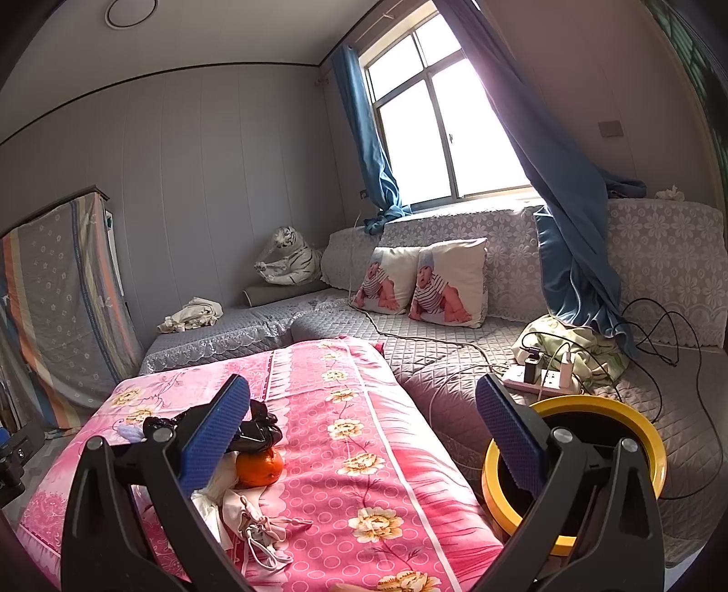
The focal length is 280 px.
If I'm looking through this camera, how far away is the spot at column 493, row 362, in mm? 713 millimeters.
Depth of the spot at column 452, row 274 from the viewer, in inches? Around 45 inches.
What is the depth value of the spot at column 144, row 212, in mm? The camera is 1808 millimeters from the spot at column 144, row 212.
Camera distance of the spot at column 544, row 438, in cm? Maybe 6 centimeters.
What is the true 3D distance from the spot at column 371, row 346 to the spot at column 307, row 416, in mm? Somewhere around 365 millimeters.
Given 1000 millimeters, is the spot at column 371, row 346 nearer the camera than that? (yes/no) Yes
